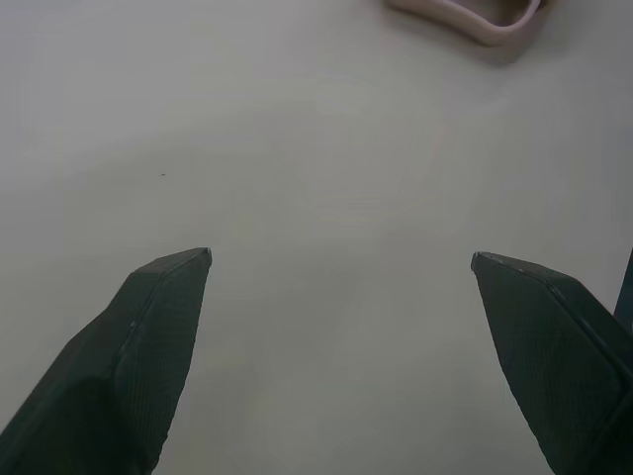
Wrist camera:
Q: Tell me how far into the scene the spot at (169, 295) sits, measured from the camera.
[a] 0.3 inches
[b] 1.4 inches
[c] 0.7 inches
[d] 2.9 inches
A: d
Q: Depth to the spot at (543, 303), please.
[a] 0.8 inches
[b] 1.5 inches
[c] 2.8 inches
A: c
Q: If I'm looking through this camera, how far away is the spot at (97, 330)?
[a] 3.4 inches
[b] 2.4 inches
A: b
Q: If you stretched a string from the spot at (565, 290) straight to the spot at (499, 354), how long would it be?
[a] 0.5 inches
[b] 1.0 inches
A: b
Q: I'm trying to tell which is farther from the camera, the spot at (152, 451) or the spot at (499, 354).
[a] the spot at (499, 354)
[b] the spot at (152, 451)
A: a
Q: From this vantage point, how far off is the spot at (175, 358)?
[a] 3.0 inches
[b] 0.7 inches
[c] 1.5 inches
A: a
Q: depth from camera for the spot at (565, 290)
[a] 13.1 inches
[b] 2.7 inches
[c] 6.0 inches
A: b
Q: What's the as-the-crow-flies distance from the spot at (169, 295) to the spot at (543, 303)?
[a] 2.7 inches
[b] 1.4 inches
A: a
